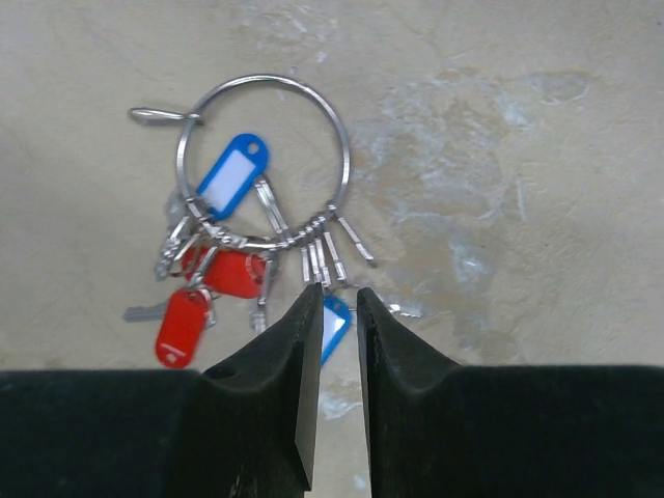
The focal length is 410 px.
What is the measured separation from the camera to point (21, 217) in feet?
0.74

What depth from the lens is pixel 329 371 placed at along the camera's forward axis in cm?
21.3

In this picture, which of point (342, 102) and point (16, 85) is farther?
point (16, 85)

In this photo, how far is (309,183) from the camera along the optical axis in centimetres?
20.1

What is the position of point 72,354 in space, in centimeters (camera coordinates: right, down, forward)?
(-15.4, 5.8, 23.3)

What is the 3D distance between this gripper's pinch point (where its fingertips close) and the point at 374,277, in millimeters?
57

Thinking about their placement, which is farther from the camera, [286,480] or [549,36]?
[549,36]

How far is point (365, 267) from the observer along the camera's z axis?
0.666 ft

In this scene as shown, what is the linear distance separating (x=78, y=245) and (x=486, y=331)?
22.2cm

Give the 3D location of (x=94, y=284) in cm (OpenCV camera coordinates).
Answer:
(-13.6, 1.7, 22.5)

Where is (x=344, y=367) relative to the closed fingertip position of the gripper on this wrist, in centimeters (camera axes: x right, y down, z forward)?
(0.4, 4.3, 6.2)

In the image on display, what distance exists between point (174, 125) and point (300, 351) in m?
0.16

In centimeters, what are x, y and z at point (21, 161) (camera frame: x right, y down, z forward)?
(-17.4, -5.1, 22.1)

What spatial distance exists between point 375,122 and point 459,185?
1.95 inches

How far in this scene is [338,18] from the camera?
189 mm

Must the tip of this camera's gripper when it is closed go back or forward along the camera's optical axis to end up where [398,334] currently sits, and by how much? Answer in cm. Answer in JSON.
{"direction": "back", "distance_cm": 5.2}

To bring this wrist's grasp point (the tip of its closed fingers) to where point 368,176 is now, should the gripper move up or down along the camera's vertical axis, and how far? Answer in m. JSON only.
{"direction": "up", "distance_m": 0.053}

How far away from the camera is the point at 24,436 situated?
0.03 meters

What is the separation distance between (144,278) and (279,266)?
7.6 cm

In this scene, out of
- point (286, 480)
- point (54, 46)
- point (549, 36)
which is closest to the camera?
point (286, 480)

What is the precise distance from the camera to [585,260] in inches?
7.43

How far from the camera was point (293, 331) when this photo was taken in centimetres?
10.0

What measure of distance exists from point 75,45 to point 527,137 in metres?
0.23

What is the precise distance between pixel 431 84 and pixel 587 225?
0.10 meters

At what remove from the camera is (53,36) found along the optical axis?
0.21 meters

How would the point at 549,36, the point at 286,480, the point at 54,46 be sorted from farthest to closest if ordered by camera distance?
1. the point at 54,46
2. the point at 549,36
3. the point at 286,480
